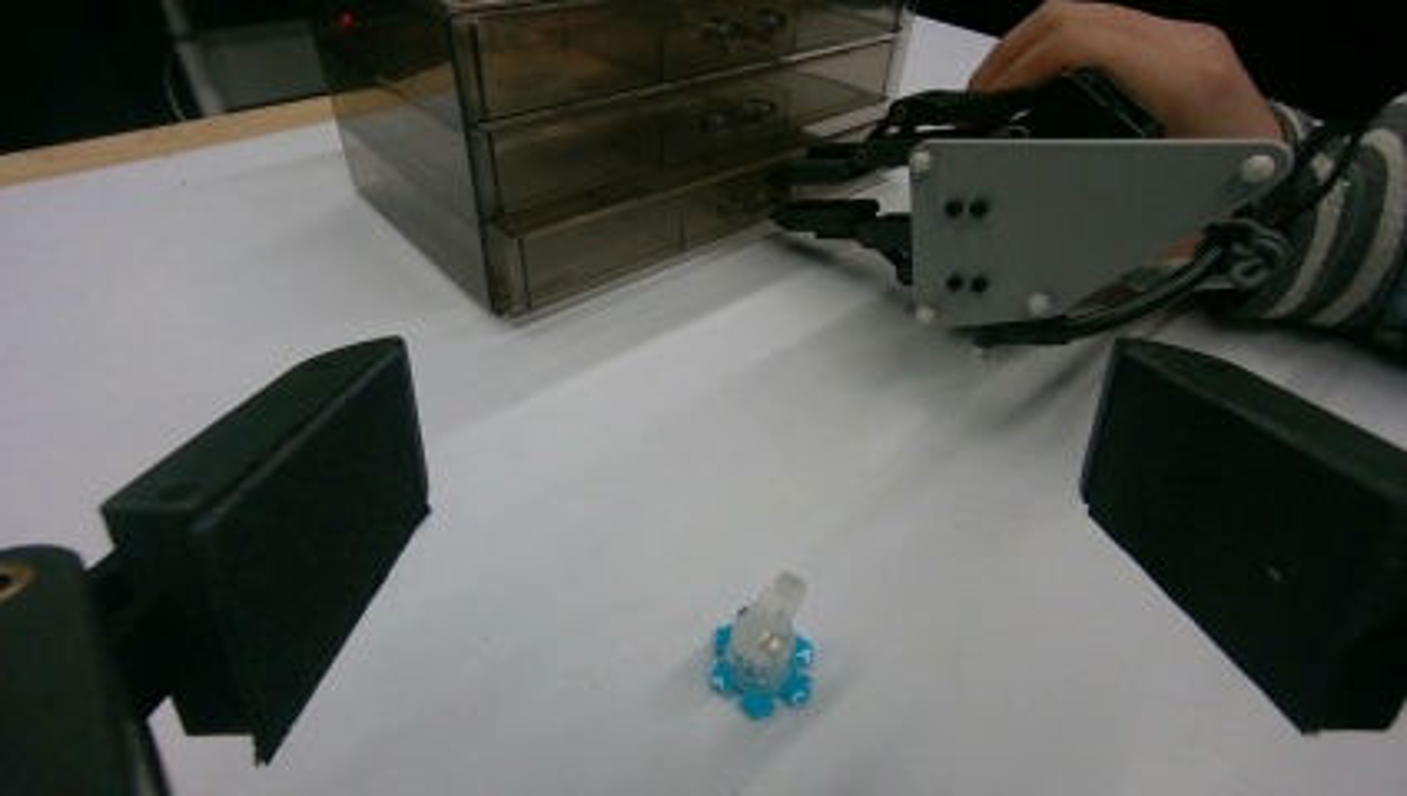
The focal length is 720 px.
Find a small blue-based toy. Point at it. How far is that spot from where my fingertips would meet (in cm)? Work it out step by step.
Where the fingertips would meet: at (768, 411), depth: about 11.2 cm
Small blue-based toy: at (758, 671), depth: about 16.0 cm
Ahead = object depth - fingertip depth = 16.0 - 11.2 = 4.8 cm
Right of the fingertips: about 0.2 cm
Down from the fingertips: about 5.9 cm
Straight-line distance = sqrt(ahead^2 + right^2 + down^2) = sqrt(4.8^2 + 0.2^2 + 5.9^2) = 7.6 cm
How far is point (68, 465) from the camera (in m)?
0.205
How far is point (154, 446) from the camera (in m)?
0.213
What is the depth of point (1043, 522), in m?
0.212
